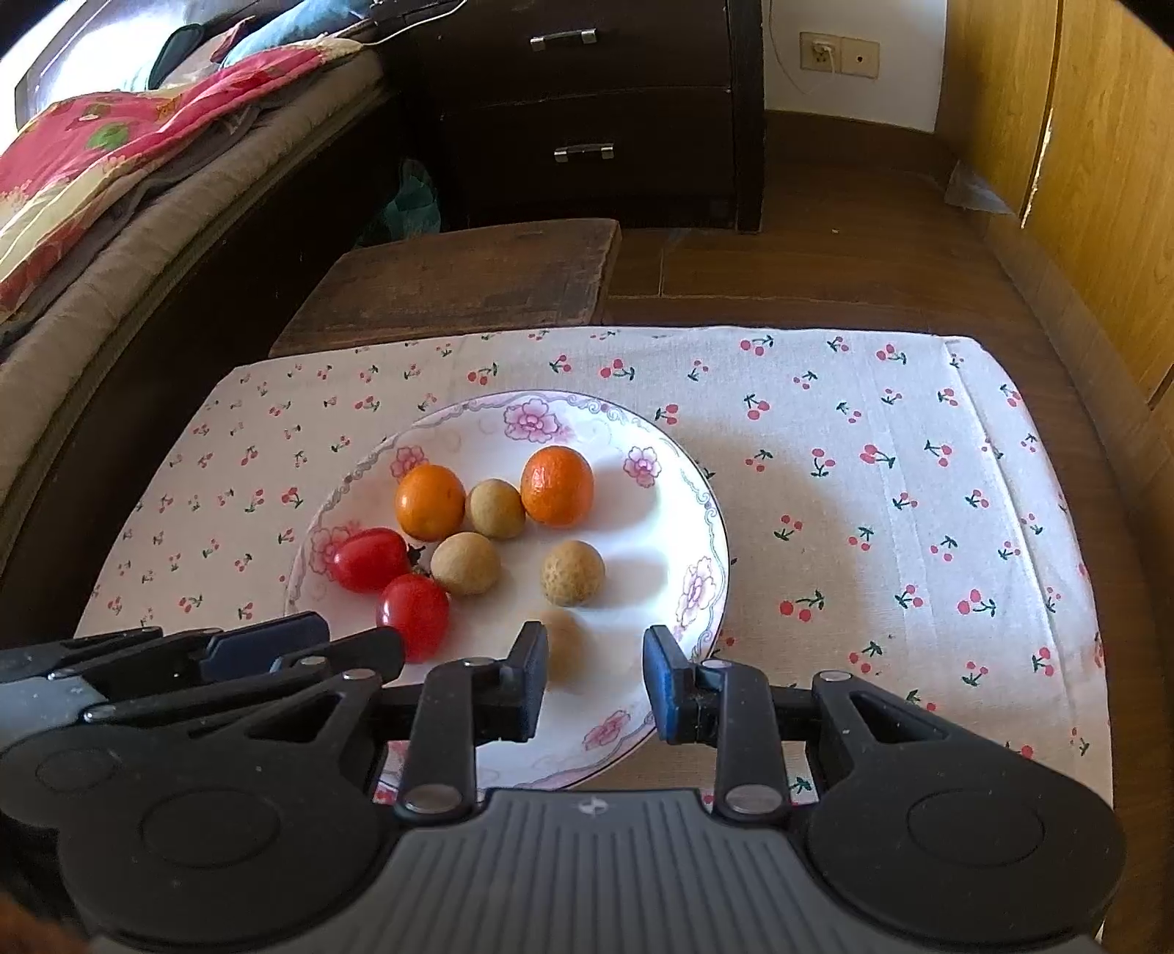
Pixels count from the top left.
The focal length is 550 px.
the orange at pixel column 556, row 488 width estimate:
3.1 centimetres
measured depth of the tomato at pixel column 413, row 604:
20.4 centimetres
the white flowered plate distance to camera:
22.8 centimetres
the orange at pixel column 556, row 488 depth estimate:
22.3 centimetres
